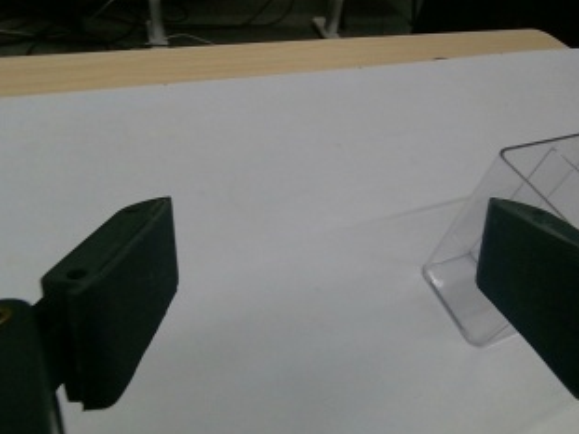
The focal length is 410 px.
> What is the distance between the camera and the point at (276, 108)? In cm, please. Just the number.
36
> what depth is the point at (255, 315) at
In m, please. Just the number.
0.23
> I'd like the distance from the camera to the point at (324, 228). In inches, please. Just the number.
11
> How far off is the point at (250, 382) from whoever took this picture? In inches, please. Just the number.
8
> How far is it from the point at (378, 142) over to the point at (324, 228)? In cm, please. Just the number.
11
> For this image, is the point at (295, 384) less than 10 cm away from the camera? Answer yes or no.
no
